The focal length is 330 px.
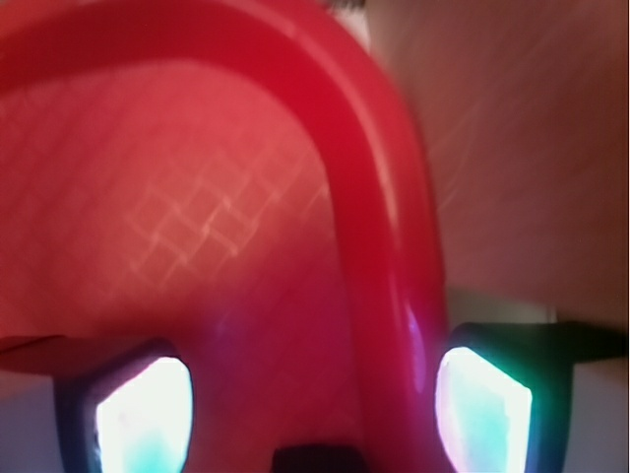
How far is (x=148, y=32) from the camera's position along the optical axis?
7.7 centimetres

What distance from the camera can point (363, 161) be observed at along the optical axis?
7.5 centimetres

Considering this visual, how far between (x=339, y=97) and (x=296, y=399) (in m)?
0.077

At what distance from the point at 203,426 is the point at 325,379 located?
0.113 ft

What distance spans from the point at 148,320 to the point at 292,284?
0.127ft

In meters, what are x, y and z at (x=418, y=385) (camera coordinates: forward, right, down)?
(0.070, 0.026, 0.032)

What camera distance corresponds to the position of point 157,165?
0.083 meters

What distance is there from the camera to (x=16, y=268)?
79 millimetres

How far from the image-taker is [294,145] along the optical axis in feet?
0.281

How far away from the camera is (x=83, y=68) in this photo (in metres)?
0.080

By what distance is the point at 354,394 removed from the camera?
3.38 inches

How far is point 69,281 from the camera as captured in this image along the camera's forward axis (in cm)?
8.1

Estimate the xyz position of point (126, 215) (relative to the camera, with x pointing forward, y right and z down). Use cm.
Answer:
(8.2, -4.4, -0.7)

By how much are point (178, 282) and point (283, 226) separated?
0.031m

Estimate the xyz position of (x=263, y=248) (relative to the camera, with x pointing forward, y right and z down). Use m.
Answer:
(0.085, -0.009, 0.002)

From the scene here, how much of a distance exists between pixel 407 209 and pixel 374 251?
12 mm

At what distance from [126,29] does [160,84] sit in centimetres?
1.5

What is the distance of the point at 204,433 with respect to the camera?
3.28 inches
